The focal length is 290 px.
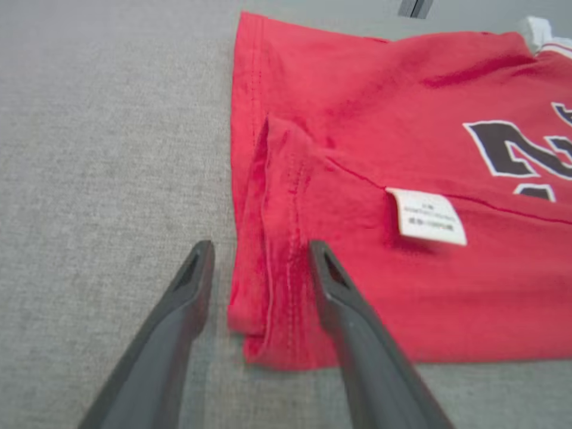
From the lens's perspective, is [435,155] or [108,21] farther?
[108,21]

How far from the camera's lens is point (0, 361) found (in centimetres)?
8.7

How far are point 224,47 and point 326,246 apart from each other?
18.9cm

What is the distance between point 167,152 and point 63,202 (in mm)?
51

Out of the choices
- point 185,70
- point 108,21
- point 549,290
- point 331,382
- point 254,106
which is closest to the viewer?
point 331,382

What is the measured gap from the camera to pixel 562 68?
0.779 feet

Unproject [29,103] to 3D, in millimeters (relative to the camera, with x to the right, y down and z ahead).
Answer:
(-148, -64, 157)

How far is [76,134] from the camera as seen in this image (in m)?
0.146

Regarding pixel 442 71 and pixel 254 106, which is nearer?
pixel 254 106

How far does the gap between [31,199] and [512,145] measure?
0.255 meters

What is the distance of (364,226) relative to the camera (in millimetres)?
132

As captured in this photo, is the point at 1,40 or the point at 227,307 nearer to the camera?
the point at 227,307

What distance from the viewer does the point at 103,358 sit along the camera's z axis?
0.092 metres

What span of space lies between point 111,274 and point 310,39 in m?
0.204

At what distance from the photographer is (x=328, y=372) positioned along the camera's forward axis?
0.101m

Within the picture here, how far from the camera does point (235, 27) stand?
0.248 metres

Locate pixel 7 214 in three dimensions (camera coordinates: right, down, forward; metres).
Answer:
(-0.119, 0.000, 0.115)

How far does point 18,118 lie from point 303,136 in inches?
6.16

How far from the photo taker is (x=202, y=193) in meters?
0.133

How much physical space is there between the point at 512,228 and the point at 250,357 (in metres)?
0.133

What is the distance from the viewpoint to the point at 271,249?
113mm

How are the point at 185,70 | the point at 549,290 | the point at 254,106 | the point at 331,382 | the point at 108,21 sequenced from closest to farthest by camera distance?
the point at 331,382 < the point at 549,290 < the point at 254,106 < the point at 185,70 < the point at 108,21

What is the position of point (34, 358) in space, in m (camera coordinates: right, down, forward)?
(-0.085, 0.049, 0.089)
